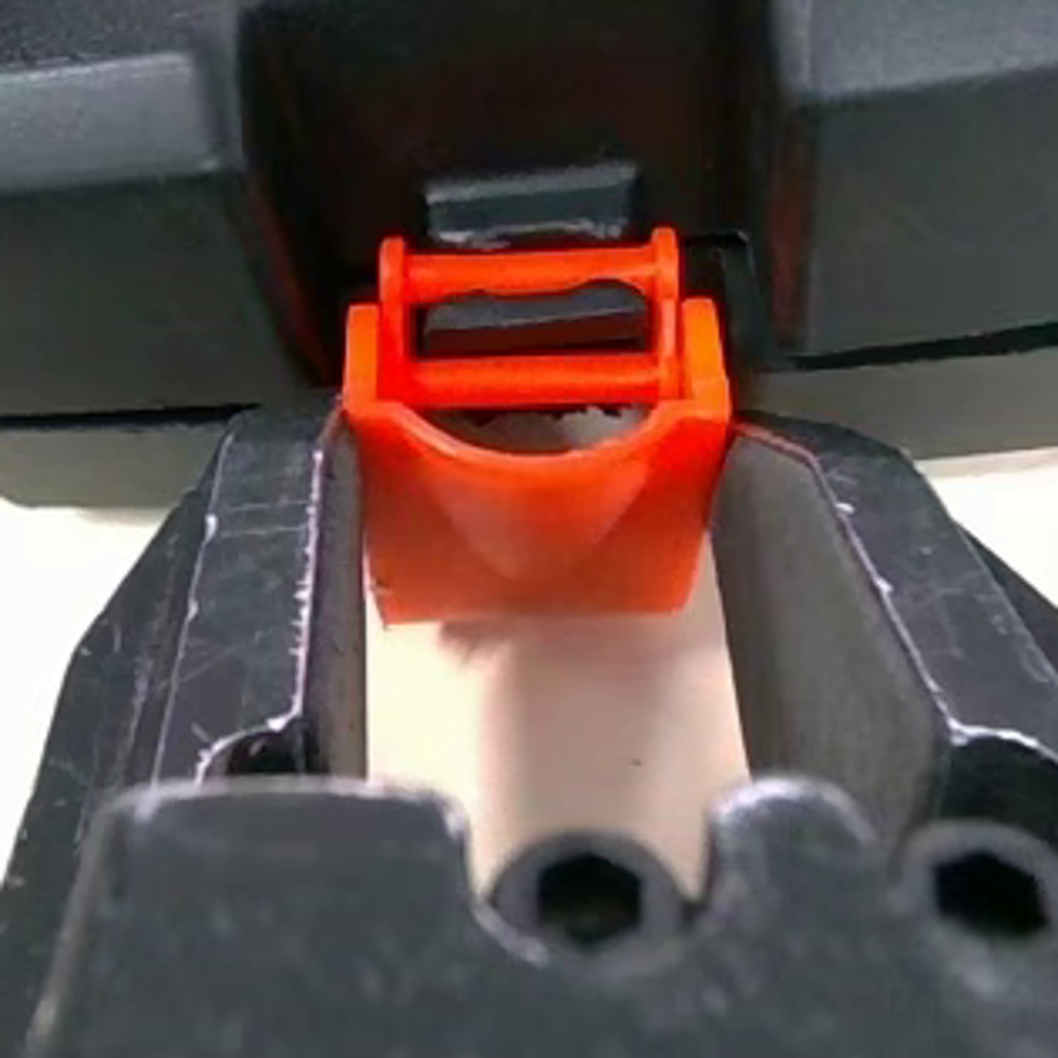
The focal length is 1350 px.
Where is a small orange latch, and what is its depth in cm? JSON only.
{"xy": [586, 529], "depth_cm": 10.4}
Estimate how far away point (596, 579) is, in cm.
11.3
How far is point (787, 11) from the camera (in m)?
0.08
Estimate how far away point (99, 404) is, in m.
0.11
